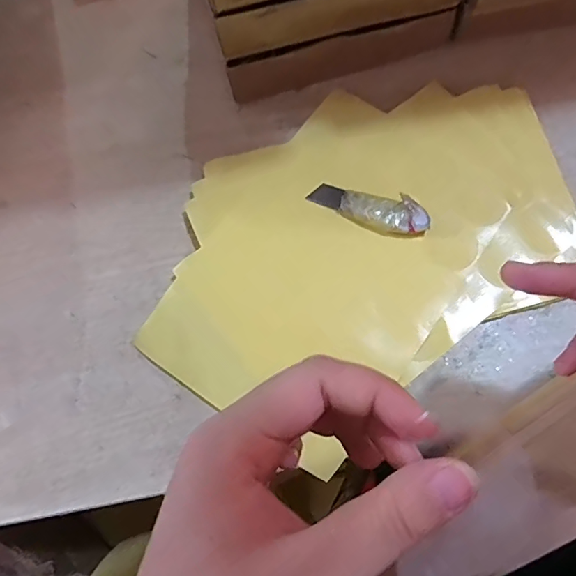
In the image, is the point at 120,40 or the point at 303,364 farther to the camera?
the point at 120,40

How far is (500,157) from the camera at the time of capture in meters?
0.390

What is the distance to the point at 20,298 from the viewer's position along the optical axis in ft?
1.342

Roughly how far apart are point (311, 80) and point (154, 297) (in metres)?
0.232

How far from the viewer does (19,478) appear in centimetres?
36.6

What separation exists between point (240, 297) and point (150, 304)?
0.245ft

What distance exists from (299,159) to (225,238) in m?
0.092

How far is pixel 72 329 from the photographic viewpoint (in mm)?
396

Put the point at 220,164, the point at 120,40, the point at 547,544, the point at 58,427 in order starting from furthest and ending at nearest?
the point at 120,40 > the point at 220,164 > the point at 58,427 > the point at 547,544

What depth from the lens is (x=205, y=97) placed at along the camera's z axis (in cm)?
44.5

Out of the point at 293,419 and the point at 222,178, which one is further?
the point at 222,178

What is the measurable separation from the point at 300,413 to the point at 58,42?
1.536 ft

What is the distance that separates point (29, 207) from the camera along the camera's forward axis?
43.2 cm

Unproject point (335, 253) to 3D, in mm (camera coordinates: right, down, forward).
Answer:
(40, -27, 386)

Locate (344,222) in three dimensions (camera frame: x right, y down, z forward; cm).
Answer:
(4.8, -5.2, 38.9)

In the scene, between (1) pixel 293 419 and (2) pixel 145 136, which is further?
(2) pixel 145 136

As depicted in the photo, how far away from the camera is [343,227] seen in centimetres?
38.9

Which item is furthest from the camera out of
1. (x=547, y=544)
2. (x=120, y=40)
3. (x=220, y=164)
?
(x=120, y=40)

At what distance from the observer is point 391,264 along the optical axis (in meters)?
0.380

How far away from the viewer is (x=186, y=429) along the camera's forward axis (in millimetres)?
361

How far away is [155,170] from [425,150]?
0.765ft

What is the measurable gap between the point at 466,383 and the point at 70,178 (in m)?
0.374

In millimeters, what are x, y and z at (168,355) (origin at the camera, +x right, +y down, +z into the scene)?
(-90, 54, 375)
